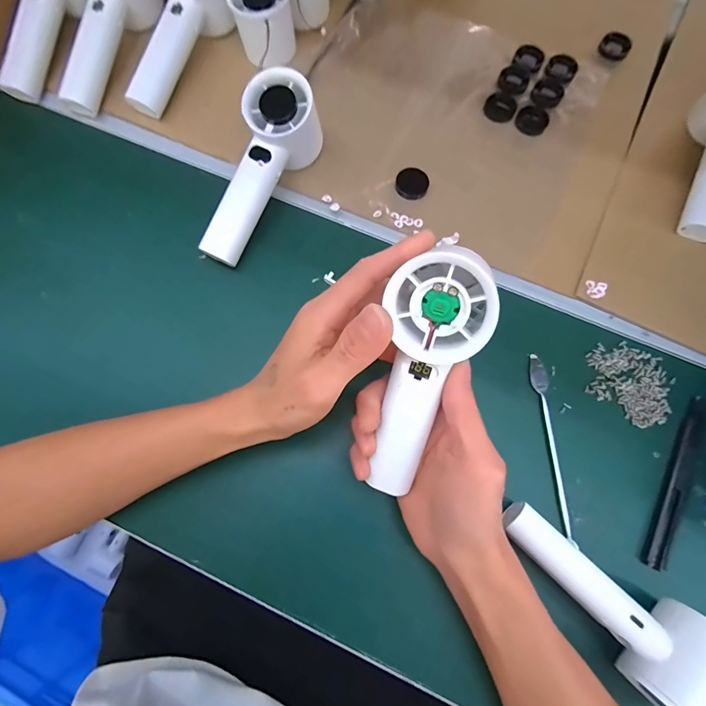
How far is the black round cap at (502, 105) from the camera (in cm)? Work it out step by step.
Endpoints: (483, 107), (517, 107)
True size ~ 3.3 cm
Size in the image = 517 - 483 = 34 px
Focal length ~ 390 px
Distance from the camera = focal length * true size / size in the image = 390 * 3.3 / 34 = 37.9 cm
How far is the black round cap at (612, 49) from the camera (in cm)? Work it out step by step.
Endpoints: (622, 33), (607, 60)
True size ~ 3.2 cm
Size in the image = sqrt((622 - 607)**2 + (60 - 33)**2) = 31 px
Distance from the camera = focal length * true size / size in the image = 390 * 3.2 / 31 = 40.3 cm
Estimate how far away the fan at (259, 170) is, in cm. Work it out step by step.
Endpoints: (291, 67), (233, 267)
True size ~ 17.9 cm
Size in the image = sqrt((291 - 233)**2 + (267 - 67)**2) = 208 px
Distance from the camera = focal length * true size / size in the image = 390 * 17.9 / 208 = 33.6 cm
